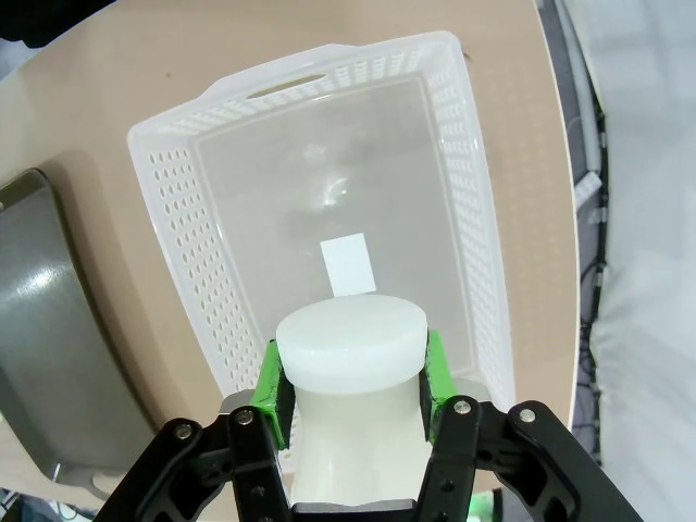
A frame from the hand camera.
Subtracting the depth of the spot at pixel (x=361, y=343) from that of the spot at pixel (x=637, y=132) gives 73.1 cm.
The small white label @ (x=348, y=264) has a depth from the camera of 32.2 cm.
The spot at pixel (x=421, y=299) sits 33.2 cm from the camera.
Relative to the camera, the spot at pixel (x=310, y=399) sits at a depth of 12.6 cm.
